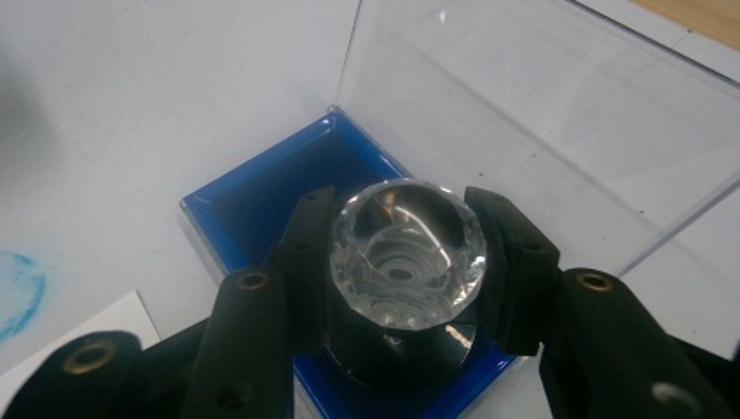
Question: How far is the spot at (98,280) from where the picture was taken?
Answer: About 6.4 inches.

Question: How far is the spot at (594,23) from where the picture was taken?
Answer: About 9.6 inches.

Question: How far is the spot at (168,135) from where the picture was taken?
Answer: About 8.0 inches.

Question: How far is the spot at (597,77) from where the picture was taken?
Answer: About 8.6 inches.

Question: How far is the spot at (226,128) from where the picture was taken?
Answer: About 8.1 inches.

Question: How far is the spot at (451,357) from where the picture was taken?
Answer: About 3.8 inches.

Question: Camera-to-spot at (246,217) range?
Answer: About 6.3 inches.

